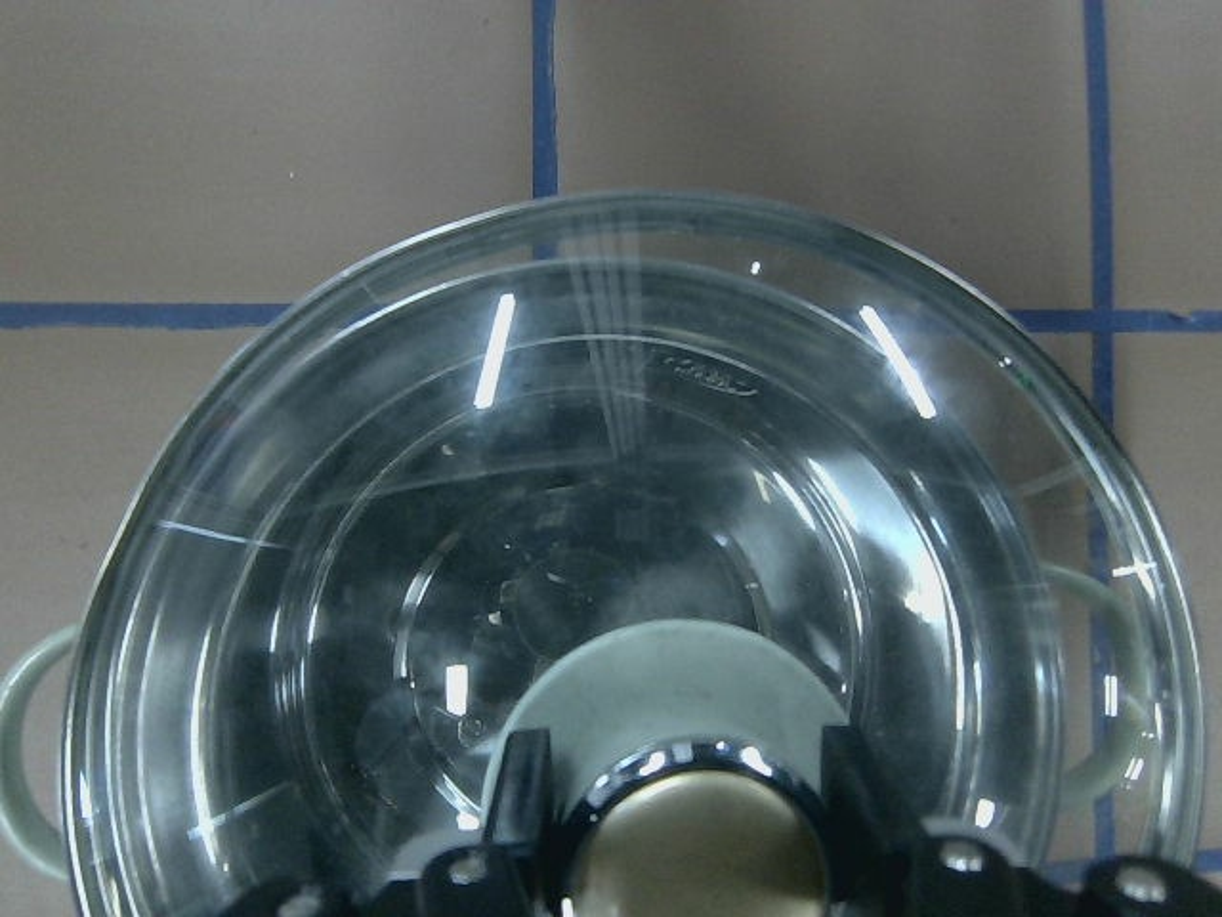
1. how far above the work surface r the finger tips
19.7 centimetres
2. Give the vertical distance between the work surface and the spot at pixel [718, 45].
0.0 centimetres
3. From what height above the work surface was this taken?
35.5 centimetres
